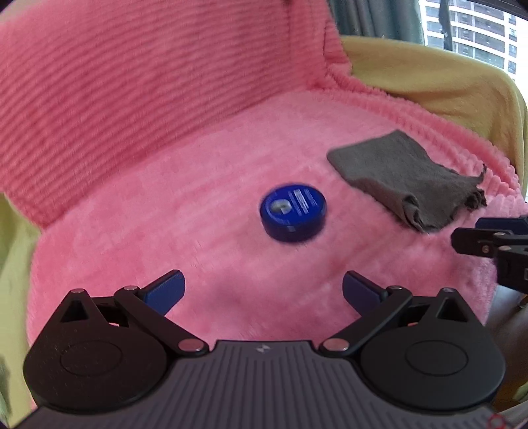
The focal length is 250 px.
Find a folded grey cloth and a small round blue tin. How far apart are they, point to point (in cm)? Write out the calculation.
Folded grey cloth: pixel (408, 180), depth: about 24.4 cm
Small round blue tin: pixel (293, 211), depth: about 22.9 cm
Offset in the image plane: about 14.3 cm
Depth offset = 24.4 - 22.9 = 1.5 cm
Distance = sqrt(offset in the image plane^2 + depth offset^2) = sqrt(14.3^2 + 1.5^2) = 14.4 cm
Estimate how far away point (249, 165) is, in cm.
33.7
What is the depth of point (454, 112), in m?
0.355
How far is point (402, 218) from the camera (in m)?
0.201
